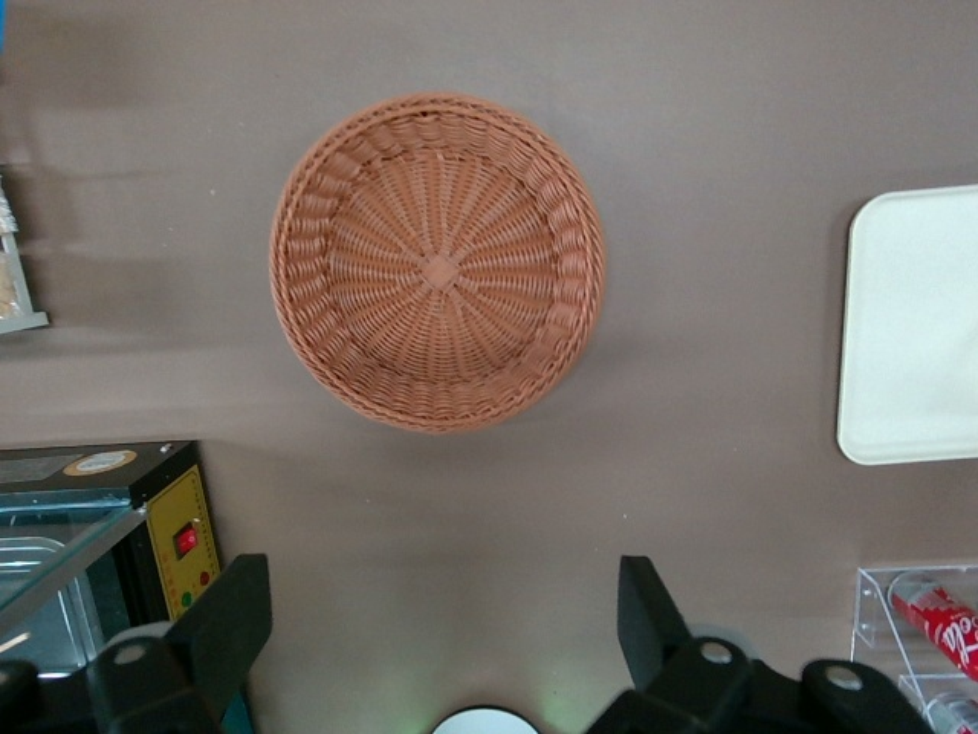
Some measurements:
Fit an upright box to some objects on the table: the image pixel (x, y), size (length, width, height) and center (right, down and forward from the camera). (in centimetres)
brown wicker basket: [437, 260], [28.3, 28.2, 5.5], [-4.8, -8.8, 54.8] cm

